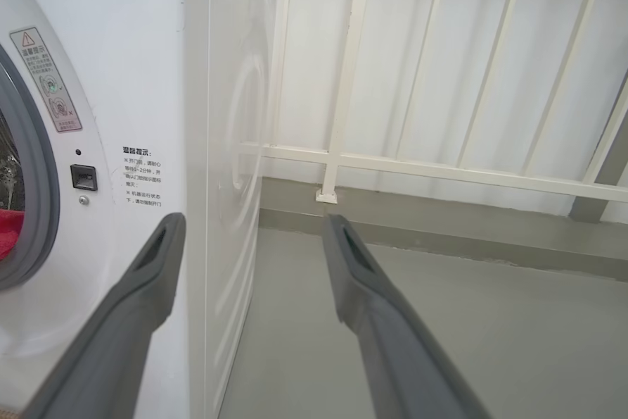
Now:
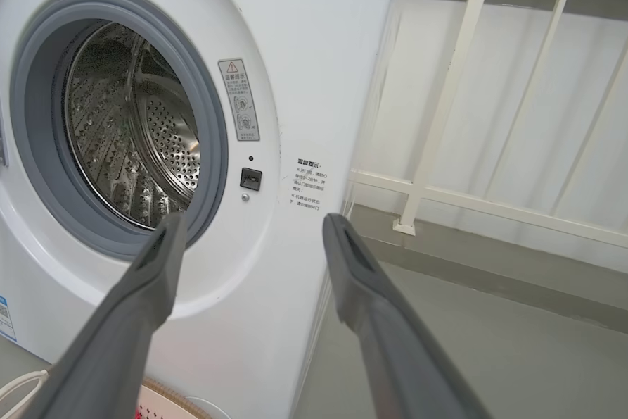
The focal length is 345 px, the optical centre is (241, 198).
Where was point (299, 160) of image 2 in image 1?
[125, 149]
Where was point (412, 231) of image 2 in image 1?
[334, 199]
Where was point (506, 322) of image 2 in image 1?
[426, 275]
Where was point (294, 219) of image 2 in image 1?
[135, 220]
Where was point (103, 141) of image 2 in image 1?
out of view
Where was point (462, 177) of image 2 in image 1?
[375, 141]
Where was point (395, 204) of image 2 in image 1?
[317, 175]
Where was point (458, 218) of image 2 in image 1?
[376, 181]
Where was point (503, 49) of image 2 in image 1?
[400, 9]
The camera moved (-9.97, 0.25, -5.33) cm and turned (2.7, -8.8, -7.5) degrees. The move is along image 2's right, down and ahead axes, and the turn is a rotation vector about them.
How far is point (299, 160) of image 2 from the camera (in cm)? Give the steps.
Same point in image 1: (125, 149)
Lens distortion: small
Corrected for the turn = (125, 149) rotated by (-2.7, 8.8, 7.5) degrees = (188, 156)
Disparity in x = 188 - 299 = -111 px
Pixels from centre = 188 - 241 = -53 px
Depth = (focal length * move right - pixels from centre * move ahead) / disparity = (345 * (-9.97) - (-53) * (-5.33)) / (-111) = (-3439.65 - 282.49) / (-111) = -3722.14 / (-111) = 33.5 cm
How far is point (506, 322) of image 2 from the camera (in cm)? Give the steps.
Same point in image 1: (426, 275)
Lens distortion: too large to triangulate
Depth by eye: about 96.7 cm
